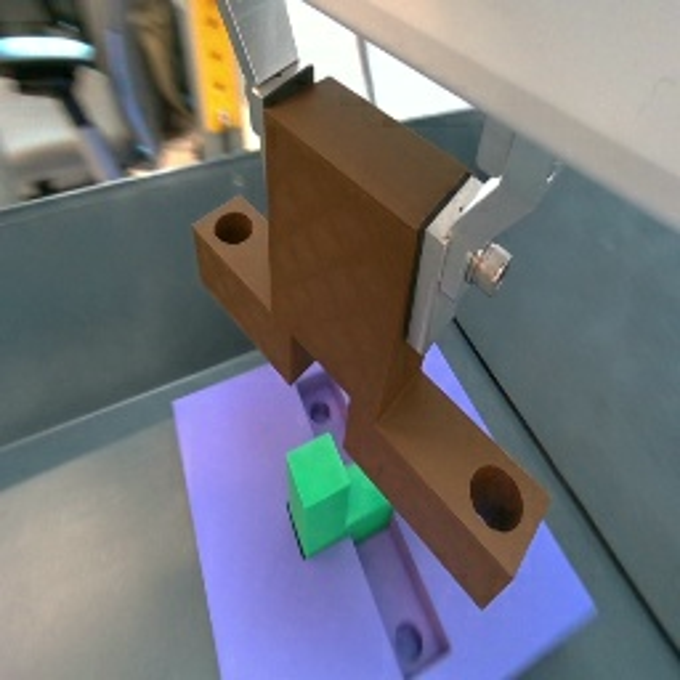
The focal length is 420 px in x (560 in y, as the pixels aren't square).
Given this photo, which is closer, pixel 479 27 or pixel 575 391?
pixel 479 27

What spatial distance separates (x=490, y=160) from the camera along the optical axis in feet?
0.328

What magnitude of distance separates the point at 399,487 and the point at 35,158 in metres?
1.146

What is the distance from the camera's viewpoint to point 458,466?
0.496 feet

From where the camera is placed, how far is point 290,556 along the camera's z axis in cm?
27.6

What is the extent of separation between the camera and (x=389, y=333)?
129 millimetres

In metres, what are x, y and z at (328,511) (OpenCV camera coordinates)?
(-0.003, 0.079, 0.252)

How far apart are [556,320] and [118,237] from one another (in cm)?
39.9

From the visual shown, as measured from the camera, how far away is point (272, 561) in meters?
0.273

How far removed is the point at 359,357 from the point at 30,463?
0.353m

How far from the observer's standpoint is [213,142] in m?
0.398

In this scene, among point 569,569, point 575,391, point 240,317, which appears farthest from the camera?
point 575,391

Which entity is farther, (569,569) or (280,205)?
(569,569)

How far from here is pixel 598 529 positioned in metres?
0.345

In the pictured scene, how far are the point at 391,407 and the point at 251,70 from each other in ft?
0.335

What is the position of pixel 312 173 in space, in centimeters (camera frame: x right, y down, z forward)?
(-0.6, -3.7, 12.4)

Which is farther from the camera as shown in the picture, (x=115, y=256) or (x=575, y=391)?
(x=575, y=391)

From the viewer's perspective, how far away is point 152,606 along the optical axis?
0.304 m

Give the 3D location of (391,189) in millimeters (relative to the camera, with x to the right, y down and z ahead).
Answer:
(16, -31, 113)

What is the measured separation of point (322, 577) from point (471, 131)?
1.172 ft

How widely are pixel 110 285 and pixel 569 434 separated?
416 mm

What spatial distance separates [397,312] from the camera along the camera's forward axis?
0.123 m

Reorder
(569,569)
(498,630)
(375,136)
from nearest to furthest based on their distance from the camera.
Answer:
1. (375,136)
2. (498,630)
3. (569,569)
